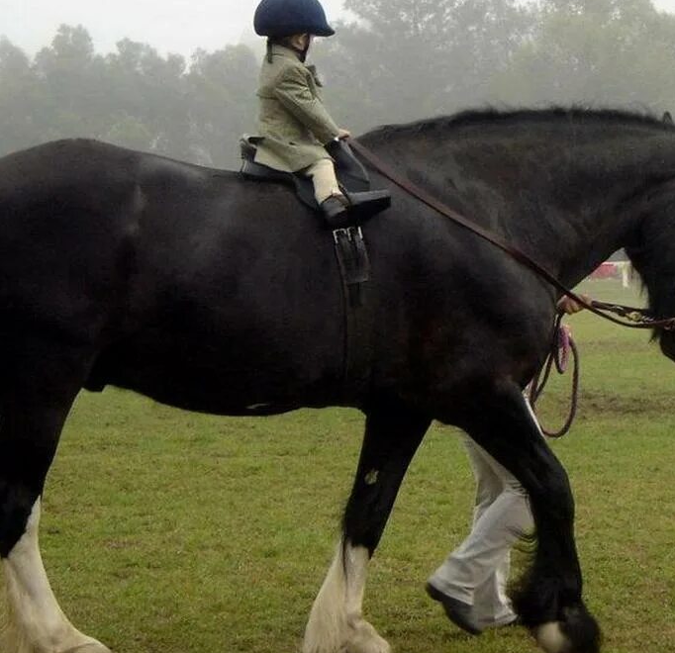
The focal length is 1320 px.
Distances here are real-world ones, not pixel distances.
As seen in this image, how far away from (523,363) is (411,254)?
674mm

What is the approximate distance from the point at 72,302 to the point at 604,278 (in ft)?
129

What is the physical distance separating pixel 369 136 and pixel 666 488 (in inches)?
180

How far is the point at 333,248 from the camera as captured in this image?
5.59 m

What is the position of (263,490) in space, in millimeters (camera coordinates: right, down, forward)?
(-527, 1168, 9426)

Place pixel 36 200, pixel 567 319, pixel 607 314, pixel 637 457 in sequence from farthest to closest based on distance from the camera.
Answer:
pixel 567 319 > pixel 637 457 > pixel 607 314 > pixel 36 200

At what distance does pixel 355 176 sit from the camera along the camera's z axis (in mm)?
5716

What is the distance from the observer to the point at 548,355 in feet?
20.0

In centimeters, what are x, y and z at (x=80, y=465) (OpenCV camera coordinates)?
(-204, 110, 1043)

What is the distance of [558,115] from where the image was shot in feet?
21.0

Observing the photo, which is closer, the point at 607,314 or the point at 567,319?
the point at 607,314

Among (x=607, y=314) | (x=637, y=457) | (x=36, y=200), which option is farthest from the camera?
(x=637, y=457)

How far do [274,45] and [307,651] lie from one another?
2.63 m

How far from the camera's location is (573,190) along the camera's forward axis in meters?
6.22

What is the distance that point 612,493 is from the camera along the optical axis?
30.7ft

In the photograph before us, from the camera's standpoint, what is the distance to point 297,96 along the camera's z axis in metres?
5.67

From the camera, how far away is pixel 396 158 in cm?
600

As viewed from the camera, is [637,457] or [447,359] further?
[637,457]

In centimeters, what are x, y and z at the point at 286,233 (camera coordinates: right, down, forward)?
(-22, -39, 558)

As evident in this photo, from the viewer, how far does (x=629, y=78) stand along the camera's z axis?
179ft

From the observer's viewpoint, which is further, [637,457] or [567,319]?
[567,319]

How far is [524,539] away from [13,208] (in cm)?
269

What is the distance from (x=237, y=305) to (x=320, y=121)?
0.88 metres
